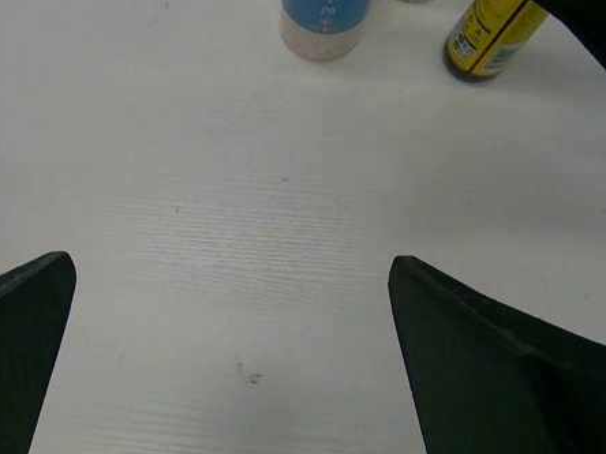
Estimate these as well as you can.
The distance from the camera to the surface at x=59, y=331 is 135 mm.
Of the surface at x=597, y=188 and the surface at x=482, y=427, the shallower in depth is the surface at x=482, y=427.
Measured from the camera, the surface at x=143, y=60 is 361 mm away.
